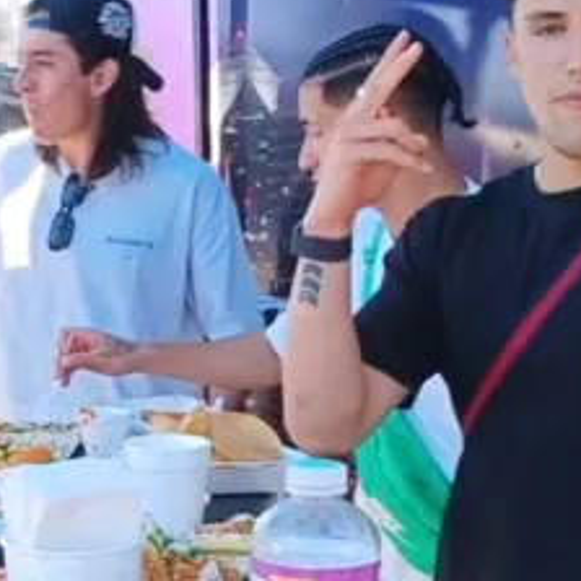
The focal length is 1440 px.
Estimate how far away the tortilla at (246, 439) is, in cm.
244.3
